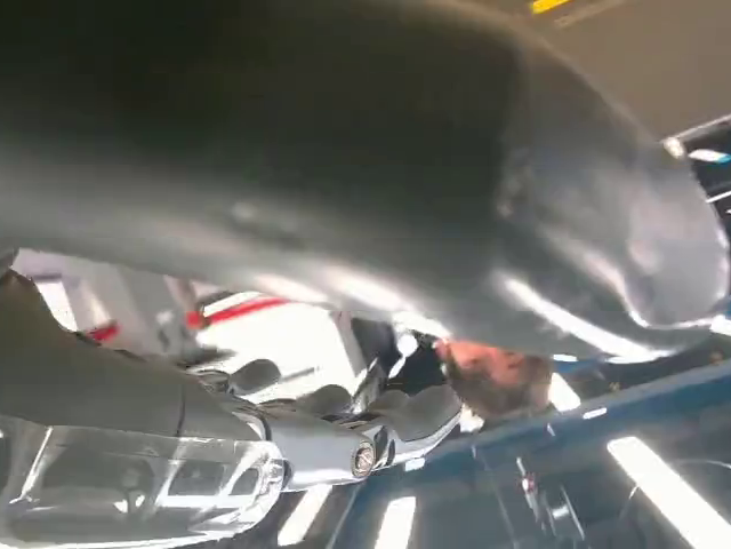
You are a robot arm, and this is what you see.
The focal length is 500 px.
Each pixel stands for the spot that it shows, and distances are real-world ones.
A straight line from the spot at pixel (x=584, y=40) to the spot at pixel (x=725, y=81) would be 9.3 cm long.
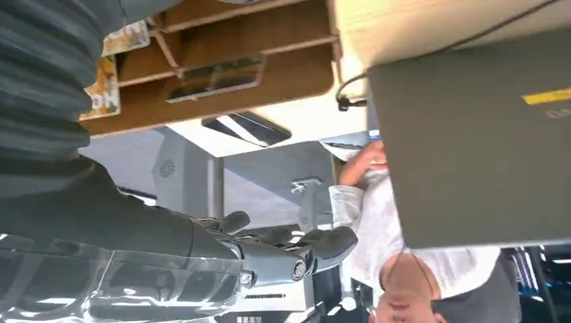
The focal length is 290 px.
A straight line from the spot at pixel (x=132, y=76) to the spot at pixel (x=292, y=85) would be 10.2 cm long.
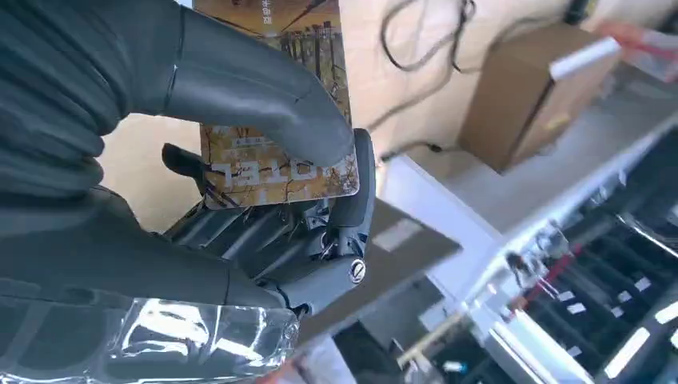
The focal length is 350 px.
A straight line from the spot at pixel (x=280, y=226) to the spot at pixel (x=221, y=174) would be 3.4 cm long.
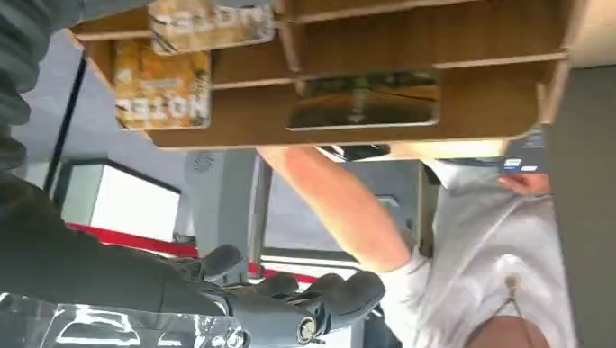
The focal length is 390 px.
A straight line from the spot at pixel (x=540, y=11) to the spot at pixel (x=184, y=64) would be 14.5 cm long.
